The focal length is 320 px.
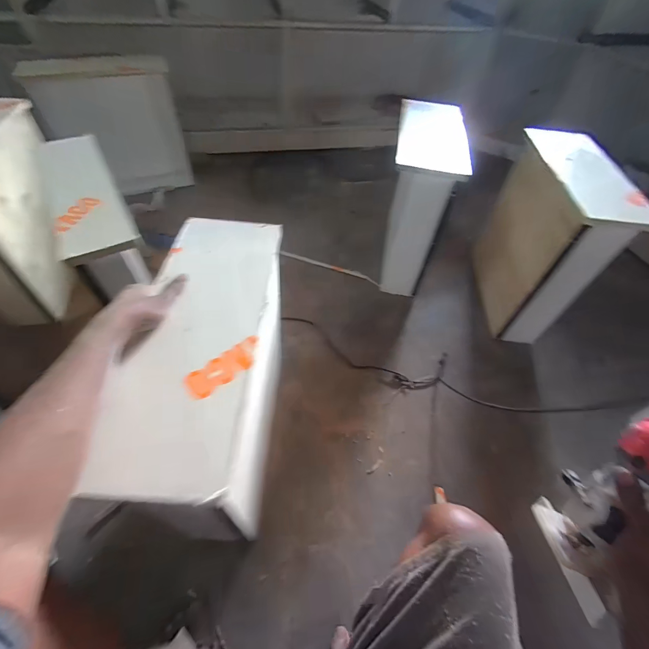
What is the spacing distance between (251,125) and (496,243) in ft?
6.668

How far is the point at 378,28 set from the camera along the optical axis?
187.8 cm

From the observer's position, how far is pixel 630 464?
0.408 meters

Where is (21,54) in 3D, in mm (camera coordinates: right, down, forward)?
(-1222, -1087, 1309)

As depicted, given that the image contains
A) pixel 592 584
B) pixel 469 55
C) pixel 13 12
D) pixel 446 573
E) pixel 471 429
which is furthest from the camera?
pixel 469 55

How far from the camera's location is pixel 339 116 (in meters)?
2.240

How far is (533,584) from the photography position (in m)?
0.652

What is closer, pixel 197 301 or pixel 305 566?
pixel 197 301

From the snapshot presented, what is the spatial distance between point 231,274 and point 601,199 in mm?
1053

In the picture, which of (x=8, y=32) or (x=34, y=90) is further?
(x=8, y=32)

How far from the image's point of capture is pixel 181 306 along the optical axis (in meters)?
0.481

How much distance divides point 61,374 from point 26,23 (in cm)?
206.4

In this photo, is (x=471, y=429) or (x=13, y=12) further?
(x=13, y=12)

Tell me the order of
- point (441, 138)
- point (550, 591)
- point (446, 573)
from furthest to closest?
1. point (441, 138)
2. point (550, 591)
3. point (446, 573)

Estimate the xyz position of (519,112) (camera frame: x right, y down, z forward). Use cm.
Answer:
(105.3, -114.2, 175.2)

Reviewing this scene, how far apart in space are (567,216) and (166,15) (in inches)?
72.05

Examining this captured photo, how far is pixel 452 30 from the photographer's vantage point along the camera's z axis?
174.8 cm

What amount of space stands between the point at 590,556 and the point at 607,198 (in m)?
0.898

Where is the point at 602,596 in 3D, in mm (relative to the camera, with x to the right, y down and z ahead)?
(349, 341, 408)

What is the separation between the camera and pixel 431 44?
6.028ft

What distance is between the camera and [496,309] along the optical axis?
42.05 inches

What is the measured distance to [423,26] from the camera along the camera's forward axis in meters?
1.799

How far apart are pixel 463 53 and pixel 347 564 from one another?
238.5 centimetres
